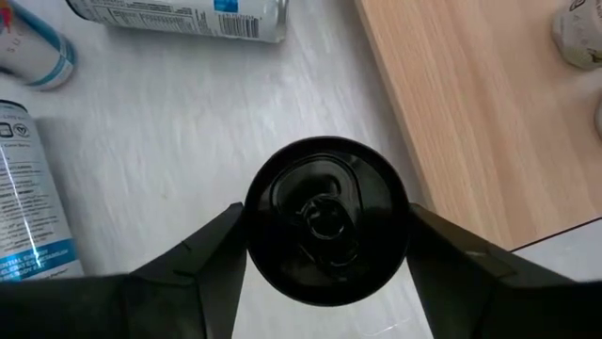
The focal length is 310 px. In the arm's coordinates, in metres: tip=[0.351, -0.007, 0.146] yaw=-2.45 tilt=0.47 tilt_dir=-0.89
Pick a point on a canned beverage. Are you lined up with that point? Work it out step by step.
Canned beverage: pixel (251, 19)
Going straight down, the gripper lands at: (329, 220)
Error right in the image ~ -0.046 m
Error up in the image ~ 0.138 m
Image right, in the arm's axes = (cos(yaw), sin(yaw)) = (cos(-2.45), sin(-2.45)) = (-0.770, -0.638)
Image up, in the arm's axes = (-sin(yaw), cos(yaw)) = (0.638, -0.770)
Move = error right * image right + error up * image up = -0.046 * (-0.770, -0.638) + 0.138 * (0.638, -0.770) = (0.123, -0.077) m
Target = tip + move = (0.351, -0.007) + (0.123, -0.077) = (0.474, -0.084) m
Distance to move = sqrt(0.123**2 + (-0.077)**2) = 0.145 m
Lined up (within 0.02 m)? 0.145 >= 0.02, so no
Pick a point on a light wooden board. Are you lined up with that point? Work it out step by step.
Light wooden board: pixel (494, 104)
Going straight down, the gripper lands at: (329, 220)
Error right in the image ~ 0.134 m
Error up in the image ~ 0.079 m
Image right, in the arm's axes = (cos(yaw), sin(yaw)) = (cos(-2.45), sin(-2.45)) = (-0.770, -0.638)
Image up, in the arm's axes = (-sin(yaw), cos(yaw)) = (0.638, -0.770)
Move = error right * image right + error up * image up = 0.134 * (-0.770, -0.638) + 0.079 * (0.638, -0.770) = (-0.053, -0.146) m
Target = tip + move = (0.351, -0.007) + (-0.053, -0.146) = (0.298, -0.153) m
Distance to move = sqrt((-0.053)**2 + (-0.146)**2) = 0.155 m
Lined up (within 0.02 m)? 0.155 >= 0.02, so no
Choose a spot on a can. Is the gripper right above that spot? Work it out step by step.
Can: pixel (36, 50)
Going straight down, the gripper lands at: (329, 220)
Error right in the image ~ -0.197 m
Error up in the image ~ 0.113 m
Image right, in the arm's axes = (cos(yaw), sin(yaw)) = (cos(-2.45), sin(-2.45)) = (-0.770, -0.638)
Image up, in the arm's axes = (-sin(yaw), cos(yaw)) = (0.638, -0.770)
Move = error right * image right + error up * image up = -0.197 * (-0.770, -0.638) + 0.113 * (0.638, -0.770) = (0.224, 0.039) m
Target = tip + move = (0.351, -0.007) + (0.224, 0.039) = (0.575, 0.032) m
Distance to move = sqrt(0.224**2 + 0.039**2) = 0.227 m
Lined up (within 0.02 m)? 0.227 >= 0.02, so no
